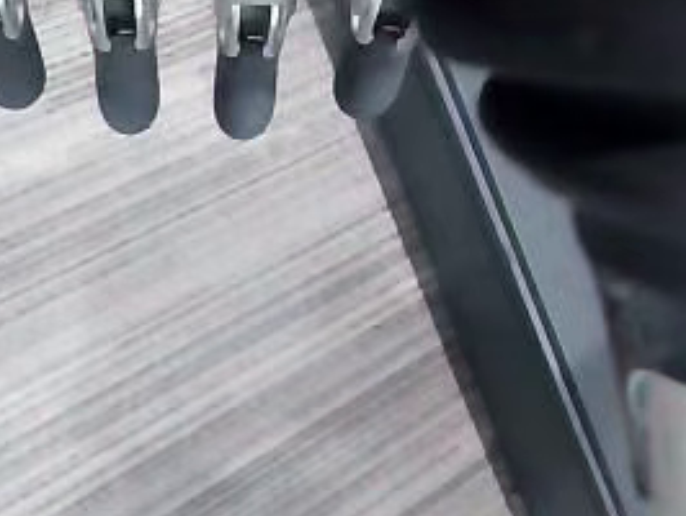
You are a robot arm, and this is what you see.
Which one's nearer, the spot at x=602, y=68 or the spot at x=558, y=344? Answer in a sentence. Looking at the spot at x=602, y=68 and the spot at x=558, y=344, what sits nearer the lens is the spot at x=602, y=68.
